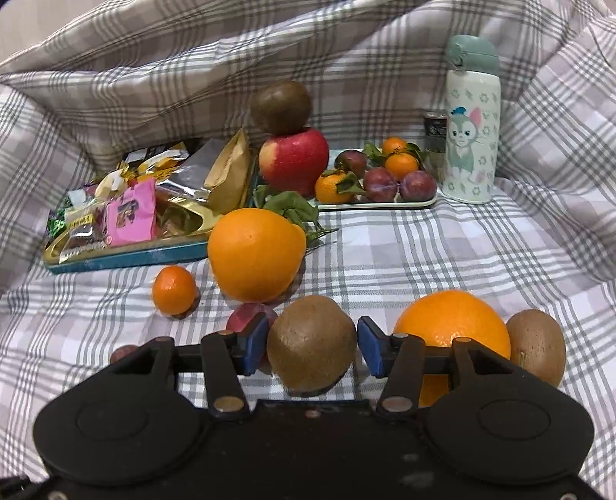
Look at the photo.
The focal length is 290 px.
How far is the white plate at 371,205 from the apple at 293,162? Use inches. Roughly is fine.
I'd say 3 inches.

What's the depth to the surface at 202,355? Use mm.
Roughly 81 millimeters from the viewpoint.

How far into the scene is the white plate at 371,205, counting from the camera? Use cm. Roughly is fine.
The depth is 28 centimeters.

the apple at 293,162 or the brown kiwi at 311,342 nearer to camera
The brown kiwi, I think.

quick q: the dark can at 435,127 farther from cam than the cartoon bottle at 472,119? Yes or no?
yes

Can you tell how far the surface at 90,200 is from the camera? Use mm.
Somewhere near 275 millimeters.

